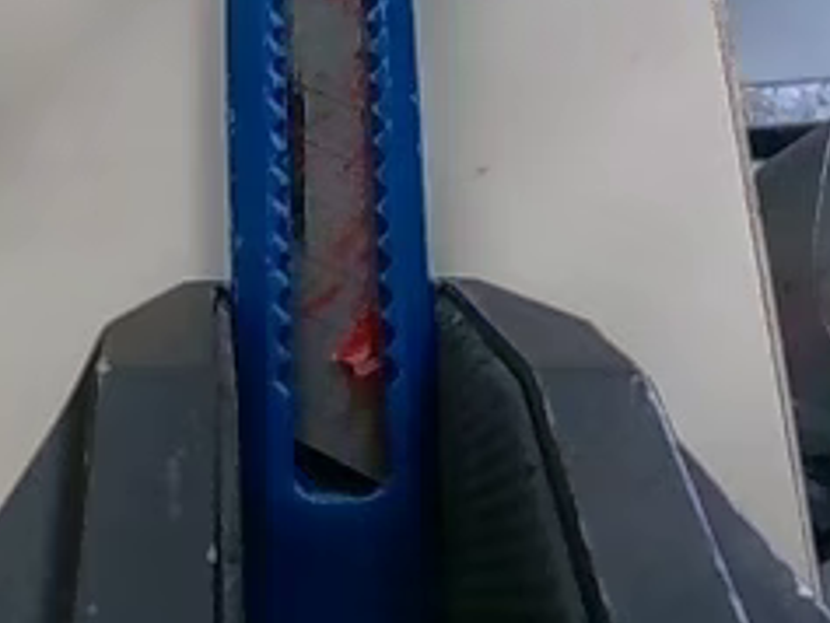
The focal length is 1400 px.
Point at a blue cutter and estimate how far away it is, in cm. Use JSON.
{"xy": [320, 71], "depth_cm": 10.9}
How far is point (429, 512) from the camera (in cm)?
8.8
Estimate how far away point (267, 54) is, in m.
0.107
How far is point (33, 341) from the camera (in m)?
0.105
